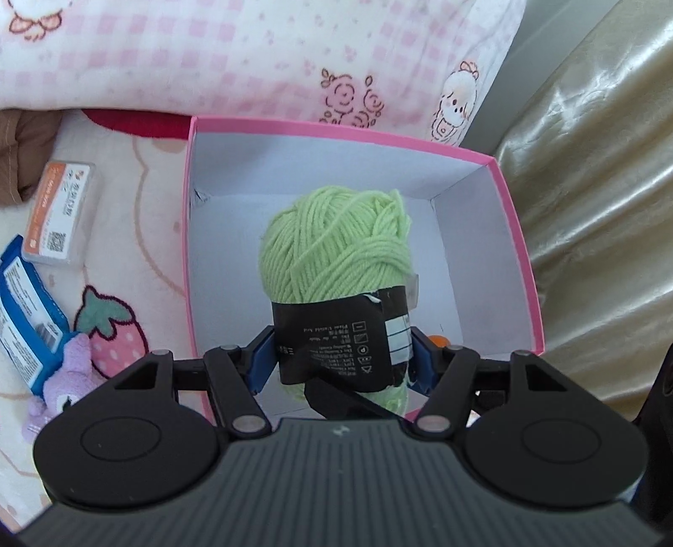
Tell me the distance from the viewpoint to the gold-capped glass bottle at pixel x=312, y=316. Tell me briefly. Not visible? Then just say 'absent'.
absent

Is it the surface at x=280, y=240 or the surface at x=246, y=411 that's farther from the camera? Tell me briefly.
The surface at x=280, y=240, I'd say.

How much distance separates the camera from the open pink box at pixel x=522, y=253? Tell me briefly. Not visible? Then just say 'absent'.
Its depth is about 27 cm.

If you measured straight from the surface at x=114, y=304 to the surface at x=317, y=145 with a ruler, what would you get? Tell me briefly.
I'd say 20 cm.

